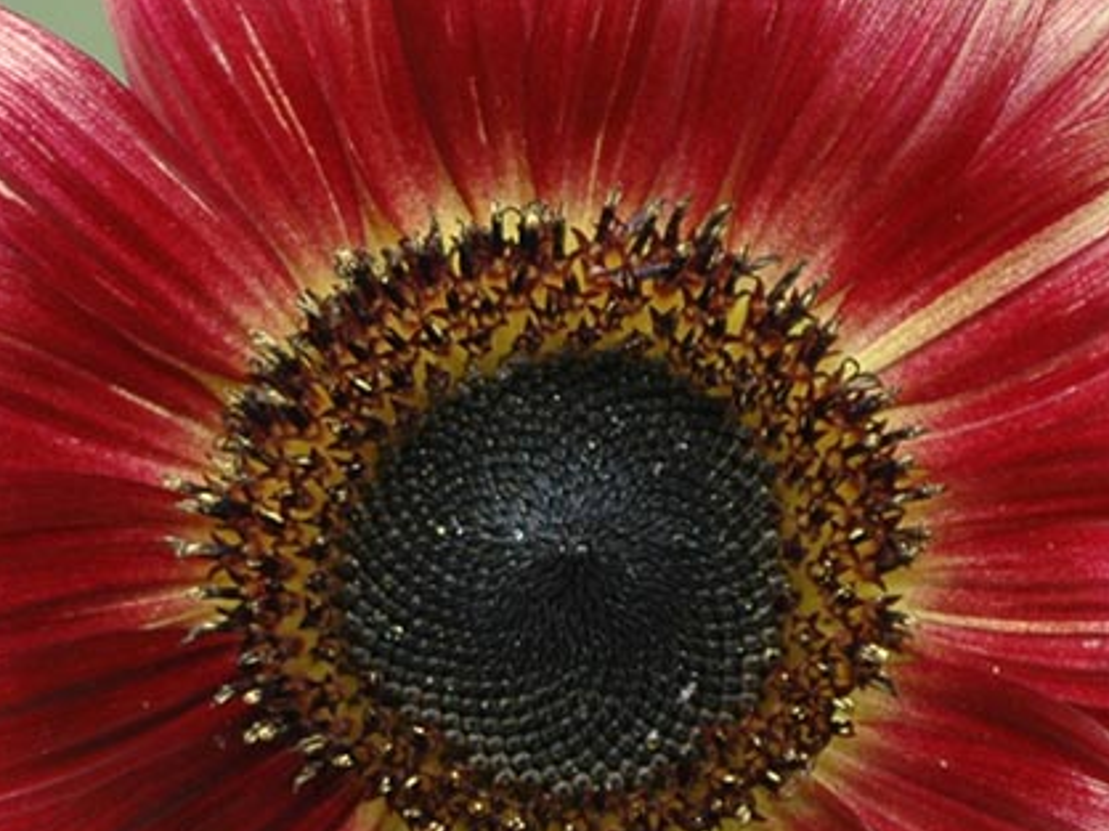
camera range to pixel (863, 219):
33.7 centimetres
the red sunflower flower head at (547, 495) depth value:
34.3 centimetres
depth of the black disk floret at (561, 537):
34.1 centimetres
